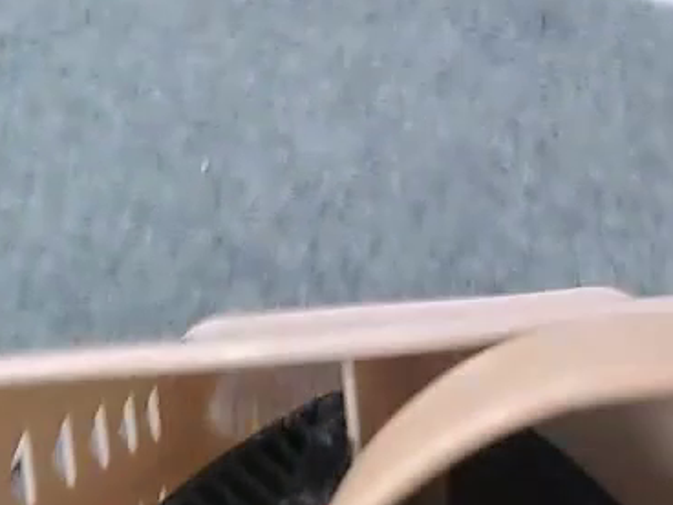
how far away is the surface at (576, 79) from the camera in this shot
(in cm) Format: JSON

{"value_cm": 31.9}

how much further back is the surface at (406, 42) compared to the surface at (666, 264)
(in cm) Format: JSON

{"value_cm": 6.5}

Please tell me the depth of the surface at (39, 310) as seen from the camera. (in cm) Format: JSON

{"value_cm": 31.6}

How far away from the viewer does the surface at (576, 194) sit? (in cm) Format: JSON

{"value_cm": 29.7}

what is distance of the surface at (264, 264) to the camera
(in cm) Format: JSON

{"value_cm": 30.8}

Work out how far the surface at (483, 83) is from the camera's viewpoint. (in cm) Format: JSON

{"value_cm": 32.7}

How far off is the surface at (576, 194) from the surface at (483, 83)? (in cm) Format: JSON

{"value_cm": 6.2}

